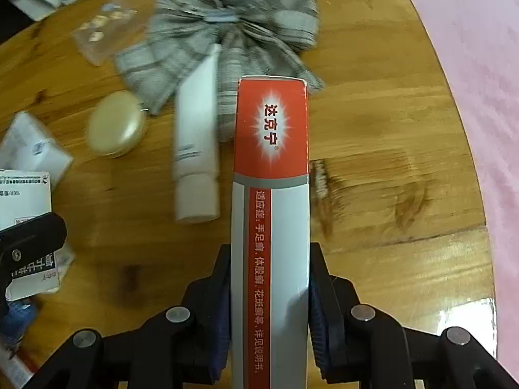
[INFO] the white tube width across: 2.7 centimetres
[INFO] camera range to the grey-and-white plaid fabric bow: 20.2 centimetres
